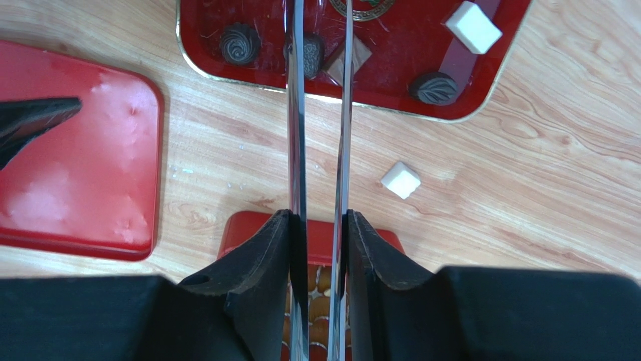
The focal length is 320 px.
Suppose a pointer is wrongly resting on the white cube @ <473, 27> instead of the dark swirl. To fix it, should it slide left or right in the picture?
Left.
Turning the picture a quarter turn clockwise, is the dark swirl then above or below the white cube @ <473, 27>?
Above.
